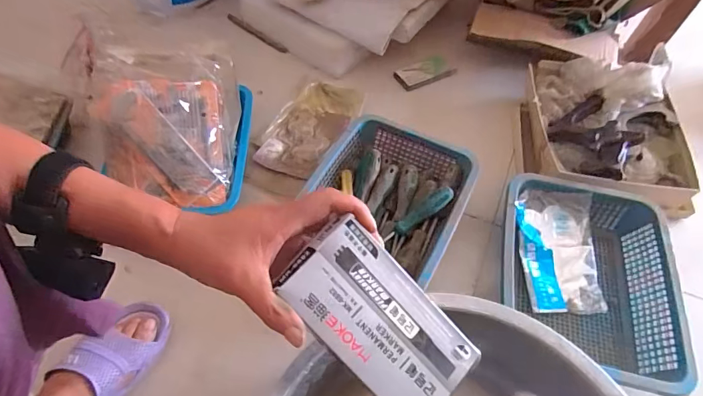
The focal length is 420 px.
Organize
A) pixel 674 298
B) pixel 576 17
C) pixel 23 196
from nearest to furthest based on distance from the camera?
pixel 23 196 < pixel 674 298 < pixel 576 17

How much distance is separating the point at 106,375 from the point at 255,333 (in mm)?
186

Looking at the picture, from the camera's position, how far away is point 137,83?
626 millimetres

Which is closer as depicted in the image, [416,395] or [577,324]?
[416,395]

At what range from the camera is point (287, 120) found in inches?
31.45

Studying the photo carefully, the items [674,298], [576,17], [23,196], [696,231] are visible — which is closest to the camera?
[23,196]

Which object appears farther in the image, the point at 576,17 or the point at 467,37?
the point at 467,37

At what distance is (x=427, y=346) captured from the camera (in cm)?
31.0

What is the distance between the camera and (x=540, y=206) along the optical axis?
0.673 metres

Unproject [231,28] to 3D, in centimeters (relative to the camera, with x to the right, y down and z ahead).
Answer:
(-28.7, -40.3, 99.7)

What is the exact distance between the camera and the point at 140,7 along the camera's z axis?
0.986 m

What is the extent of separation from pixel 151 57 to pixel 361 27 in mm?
384

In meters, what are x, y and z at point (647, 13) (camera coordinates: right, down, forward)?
(0.578, -0.362, 0.866)

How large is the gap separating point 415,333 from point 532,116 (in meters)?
0.574

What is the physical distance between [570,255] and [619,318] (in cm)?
10.4

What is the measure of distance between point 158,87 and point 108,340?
371 millimetres

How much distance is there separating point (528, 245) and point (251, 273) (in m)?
0.485

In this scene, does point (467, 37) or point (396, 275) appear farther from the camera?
point (467, 37)

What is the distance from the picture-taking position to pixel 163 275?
0.612 m

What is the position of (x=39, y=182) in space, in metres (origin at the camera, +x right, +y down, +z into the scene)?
(-0.215, -0.010, 0.279)

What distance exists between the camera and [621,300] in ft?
2.072

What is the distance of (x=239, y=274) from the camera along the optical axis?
0.280m

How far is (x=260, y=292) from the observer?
0.278m
